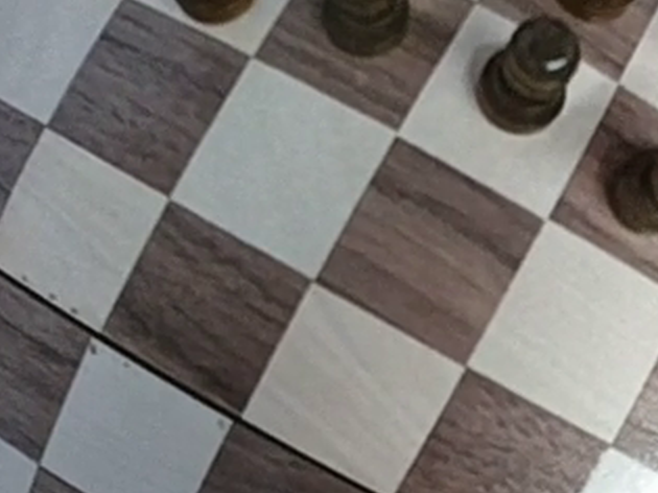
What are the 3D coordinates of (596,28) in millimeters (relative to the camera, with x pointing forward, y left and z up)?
(122, -49, 42)

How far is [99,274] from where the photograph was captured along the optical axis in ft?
0.418

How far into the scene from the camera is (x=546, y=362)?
0.118 meters

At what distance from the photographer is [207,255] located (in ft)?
0.412

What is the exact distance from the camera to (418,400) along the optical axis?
0.394 ft

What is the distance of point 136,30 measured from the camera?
0.427 feet

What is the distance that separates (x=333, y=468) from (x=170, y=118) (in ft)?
0.231

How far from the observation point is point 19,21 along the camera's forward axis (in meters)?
0.133

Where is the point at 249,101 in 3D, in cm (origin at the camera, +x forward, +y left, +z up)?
(12.7, 1.5, 2.6)

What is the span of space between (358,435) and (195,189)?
0.053 m

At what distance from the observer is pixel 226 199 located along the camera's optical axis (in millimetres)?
126

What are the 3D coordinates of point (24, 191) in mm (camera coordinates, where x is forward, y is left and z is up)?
(130, 60, 12)

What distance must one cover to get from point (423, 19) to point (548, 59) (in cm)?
3.5

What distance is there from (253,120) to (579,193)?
60 millimetres

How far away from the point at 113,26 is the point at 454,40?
66 millimetres

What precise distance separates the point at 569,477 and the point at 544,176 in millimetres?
55

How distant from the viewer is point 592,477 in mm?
116

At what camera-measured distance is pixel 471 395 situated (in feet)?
0.392
